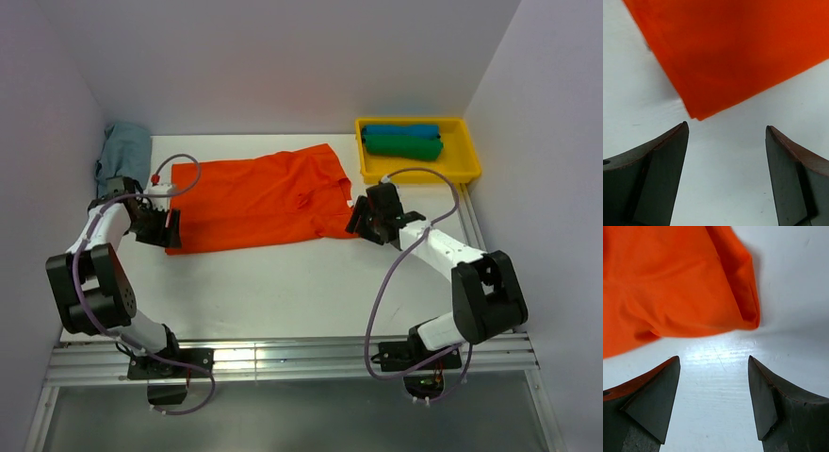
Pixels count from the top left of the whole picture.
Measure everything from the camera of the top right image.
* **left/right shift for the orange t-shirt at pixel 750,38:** Right 0.019 metres
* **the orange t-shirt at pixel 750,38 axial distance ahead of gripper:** 0.075 metres
